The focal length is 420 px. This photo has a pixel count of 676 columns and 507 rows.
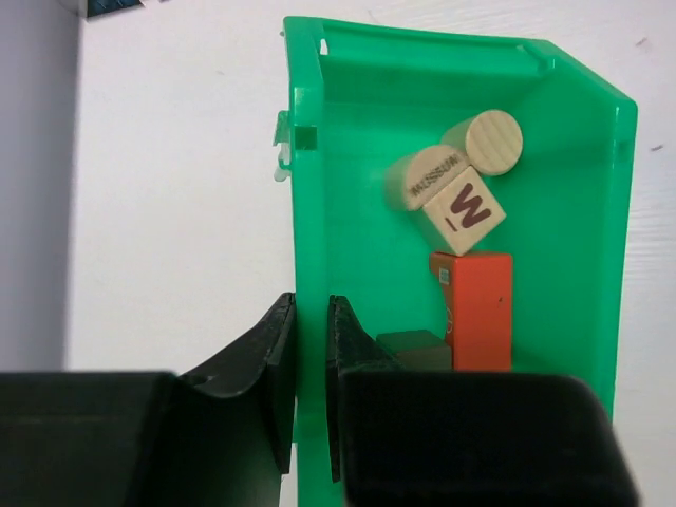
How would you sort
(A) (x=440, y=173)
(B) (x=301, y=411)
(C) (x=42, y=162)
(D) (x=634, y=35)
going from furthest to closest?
(C) (x=42, y=162) → (D) (x=634, y=35) → (A) (x=440, y=173) → (B) (x=301, y=411)

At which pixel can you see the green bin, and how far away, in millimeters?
(307,201), 130 millimeters

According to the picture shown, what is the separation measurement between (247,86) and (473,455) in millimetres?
393

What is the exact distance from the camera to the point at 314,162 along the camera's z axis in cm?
13.0

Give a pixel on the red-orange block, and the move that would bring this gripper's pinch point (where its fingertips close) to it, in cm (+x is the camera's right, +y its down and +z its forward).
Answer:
(473, 317), offset (7.1, 1.1, 3.9)

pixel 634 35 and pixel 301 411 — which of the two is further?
pixel 634 35

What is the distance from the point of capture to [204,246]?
37.2 centimetres

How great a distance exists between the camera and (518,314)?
0.202 metres

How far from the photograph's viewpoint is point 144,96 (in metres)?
0.409

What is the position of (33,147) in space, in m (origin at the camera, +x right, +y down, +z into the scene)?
(-0.308, -0.114, 0.425)

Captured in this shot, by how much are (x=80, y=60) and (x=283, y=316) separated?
469mm

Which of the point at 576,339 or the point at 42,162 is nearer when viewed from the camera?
the point at 576,339

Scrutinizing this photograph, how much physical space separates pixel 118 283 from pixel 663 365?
44.0cm

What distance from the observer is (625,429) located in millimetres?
266

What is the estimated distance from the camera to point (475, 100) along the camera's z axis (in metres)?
0.193

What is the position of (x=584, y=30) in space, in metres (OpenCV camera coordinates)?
(0.184, -0.165, 0.297)

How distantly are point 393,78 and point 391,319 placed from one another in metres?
0.113

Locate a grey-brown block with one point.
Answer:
(414, 349)

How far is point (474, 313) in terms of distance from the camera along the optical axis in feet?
0.620

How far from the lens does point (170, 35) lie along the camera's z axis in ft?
1.334
